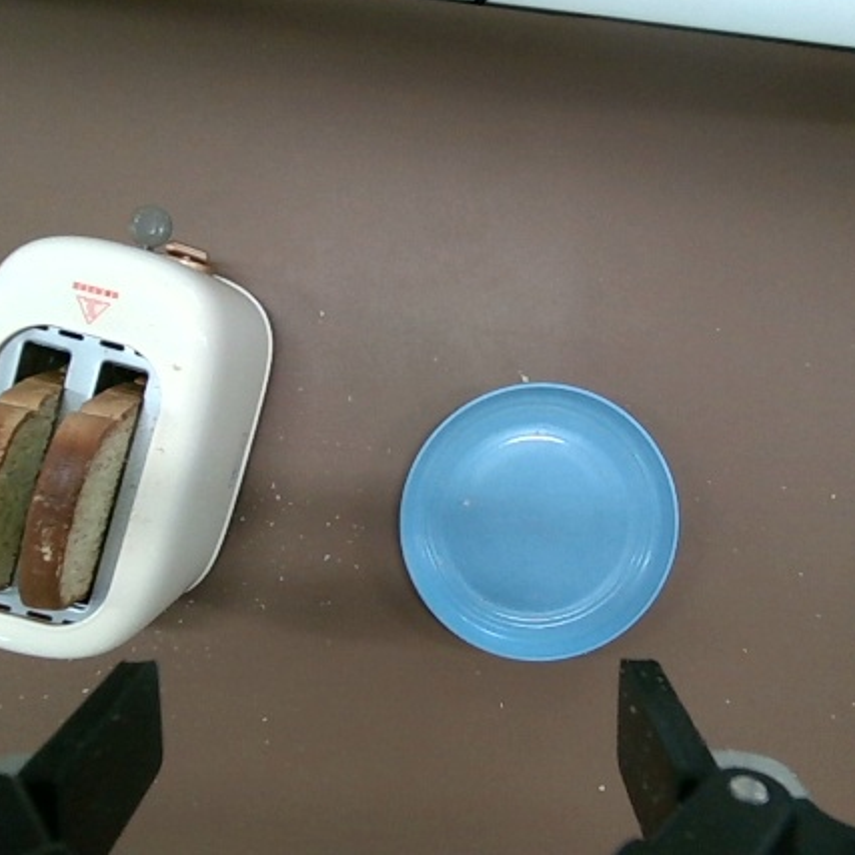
What would it take, sideways and vertically, for the arm to point at the bread slice at pixel 81,475 (inches)?
Left: 6.0 inches, up: 0.2 inches
Is the white toaster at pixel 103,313 left or right of the robot hand?
Left
sideways offset the blue plate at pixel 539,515 vs gripper
Answer in inches.
Right: 3.2 inches
In the eye-in-hand camera, how far vertically is the white toaster from the gripper's approach line (inches)?
Up: 3.0 inches
What distance along the pointing axis separates the jaws from the bread slice at pixel 81,475 (inches)?
Approximately 7.3 inches
